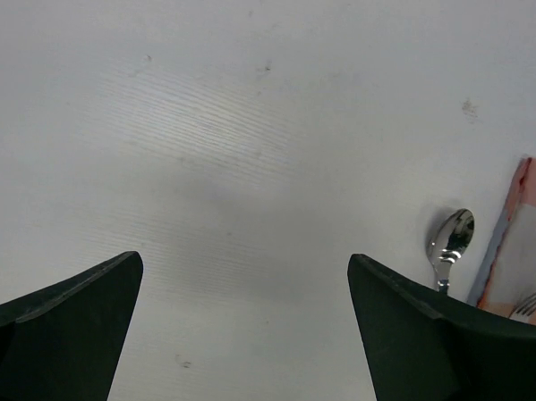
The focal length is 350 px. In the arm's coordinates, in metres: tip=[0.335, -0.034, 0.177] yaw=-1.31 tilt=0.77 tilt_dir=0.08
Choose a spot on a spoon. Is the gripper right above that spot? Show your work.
Spoon: at (449, 243)
Going straight down, the gripper lands at: (220, 217)
Offset right in the picture ≈ 0.212 m
Offset up in the picture ≈ -0.027 m
Picture right, in the arm's axes = (cos(yaw), sin(yaw)) = (cos(-1.31), sin(-1.31)) = (0.258, -0.966)
Picture up, in the arm's axes = (-sin(yaw), cos(yaw)) = (0.966, 0.258)
Move = offset right × picture right + offset up × picture up = 0.212 × (0.258, -0.966) + (-0.027) × (0.966, 0.258) = (0.029, -0.212) m
Target = tip + move = (0.335, -0.034) + (0.029, -0.212) = (0.364, -0.246) m
Length of the move = √(0.029² + (-0.212)²) = 0.214 m
Lined up (within 0.02 m)? 0.214 ≥ 0.02, so no
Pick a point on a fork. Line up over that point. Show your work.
Fork: at (526, 307)
Going straight down, the gripper lands at: (220, 217)
Offset right in the picture ≈ 0.318 m
Offset up in the picture ≈ -0.100 m
Picture right, in the arm's axes = (cos(yaw), sin(yaw)) = (cos(-1.31), sin(-1.31)) = (0.258, -0.966)
Picture up, in the arm's axes = (-sin(yaw), cos(yaw)) = (0.966, 0.258)
Move = offset right × picture right + offset up × picture up = 0.318 × (0.258, -0.966) + (-0.100) × (0.966, 0.258) = (-0.015, -0.333) m
Target = tip + move = (0.335, -0.034) + (-0.015, -0.333) = (0.320, -0.367) m
Length of the move = √((-0.015)² + (-0.333)²) = 0.333 m
Lined up already (within 0.02 m)? 0.333 ≥ 0.02, so no
